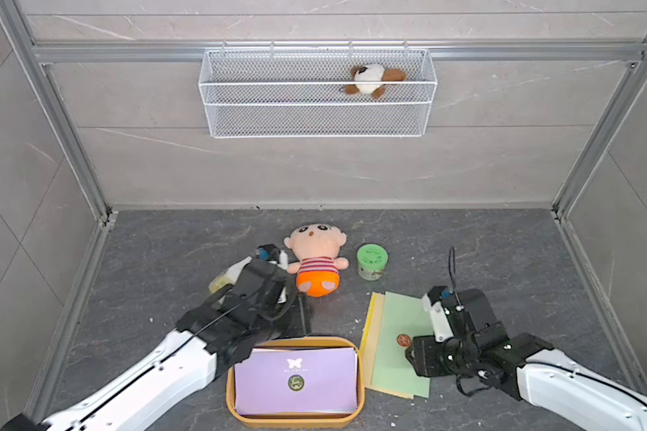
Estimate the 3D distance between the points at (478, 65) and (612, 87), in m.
0.295
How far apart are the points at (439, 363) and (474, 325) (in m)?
0.131
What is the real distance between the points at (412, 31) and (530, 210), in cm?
58.3
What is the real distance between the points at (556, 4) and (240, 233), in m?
0.799
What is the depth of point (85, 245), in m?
1.223
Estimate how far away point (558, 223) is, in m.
1.234
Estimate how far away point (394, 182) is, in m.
1.211
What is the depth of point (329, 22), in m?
0.903
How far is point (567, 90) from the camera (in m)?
1.019
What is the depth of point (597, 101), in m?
1.036
